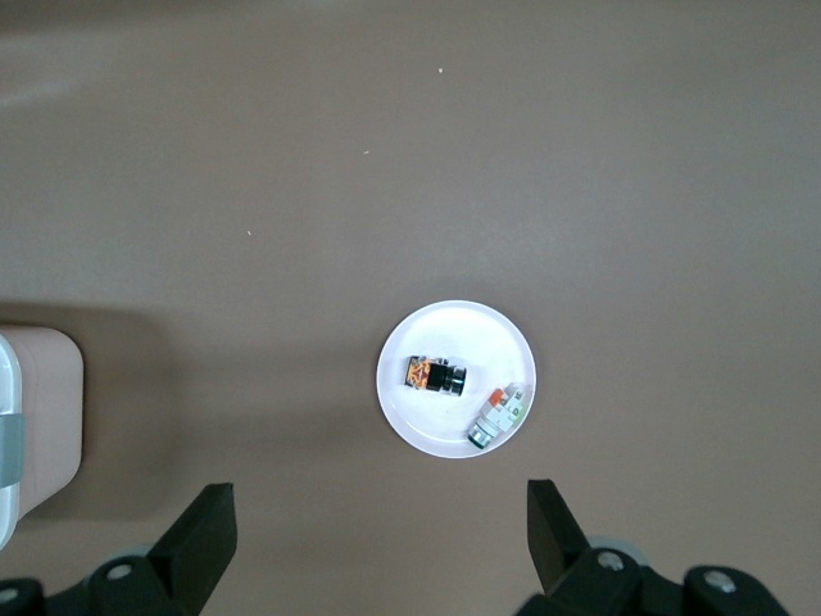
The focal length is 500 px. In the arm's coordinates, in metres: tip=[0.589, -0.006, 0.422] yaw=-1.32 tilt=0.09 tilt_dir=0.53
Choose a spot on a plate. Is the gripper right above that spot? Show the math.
Plate: at (475, 336)
Spot straight below the gripper: (410, 350)
Gap right in the picture ≈ 0.077 m
Gap up in the picture ≈ 0.014 m
Picture right, in the arm's axes = (cos(yaw), sin(yaw)) = (cos(-1.32), sin(-1.32)) = (0.248, -0.969)
Picture up, in the arm's axes = (-sin(yaw), cos(yaw)) = (0.969, 0.248)
Move = gap right × picture right + gap up × picture up = 0.077 × (0.248, -0.969) + 0.014 × (0.969, 0.248) = (0.033, -0.071) m
Goal = tip + move = (0.589, -0.006) + (0.033, -0.071) = (0.622, -0.077) m
Distance to move = √(0.033² + (-0.071)²) = 0.078 m
Lined up (within 0.02 m)? 0.078 ≥ 0.02, so no
